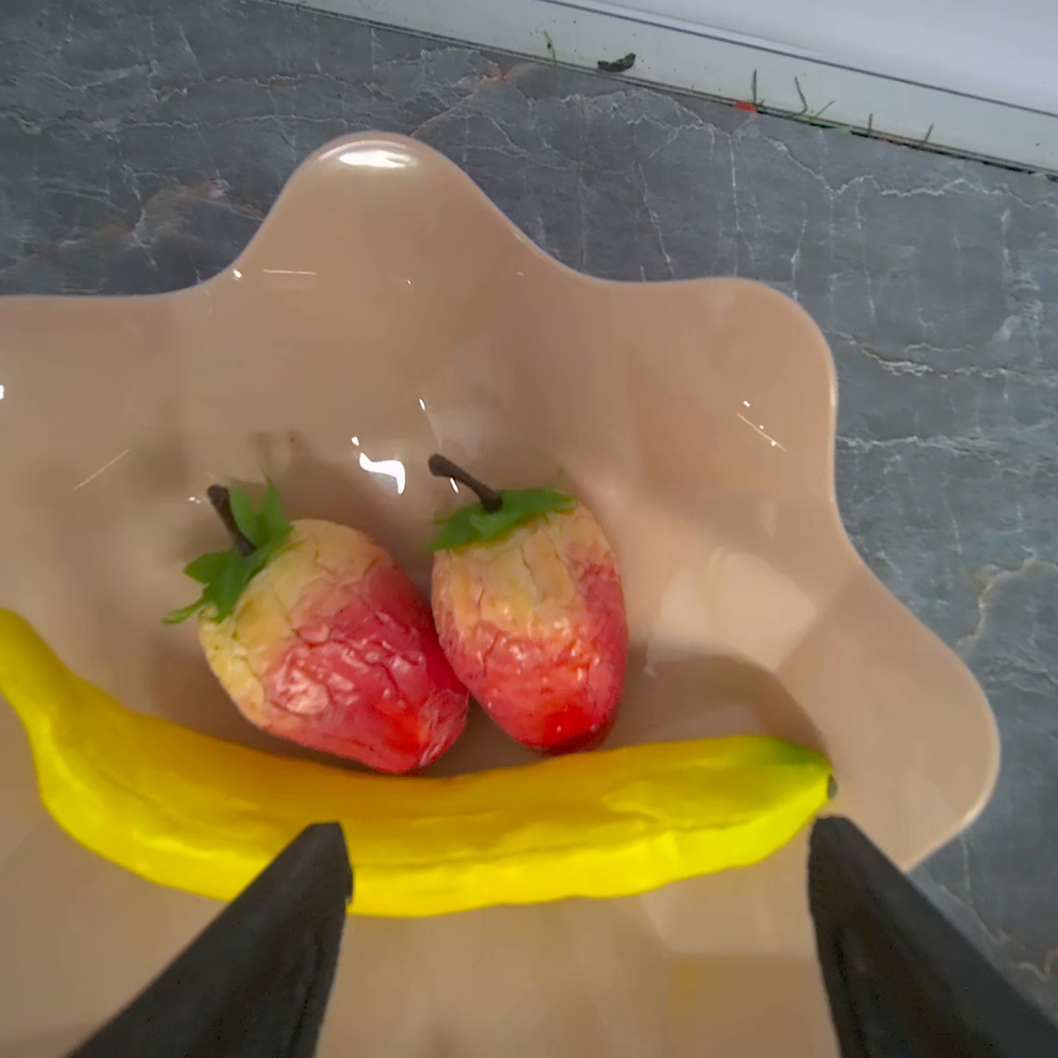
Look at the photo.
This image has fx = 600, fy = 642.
Prompt: Which is safer from a crop that removes the top part of the photo, the yellow banana or the red-and-yellow strawberry near <317, 633>? Return JSON.
Response: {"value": "the yellow banana"}

Prompt: Looking at a transparency of this image from its reverse side, is the yellow banana to the right or left? Return JSON.
Response: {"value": "right"}

Prompt: If you covered the half of the photo that doesn't show the yellow banana, which half would stay visible, right or left? Return JSON.
Response: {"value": "left"}

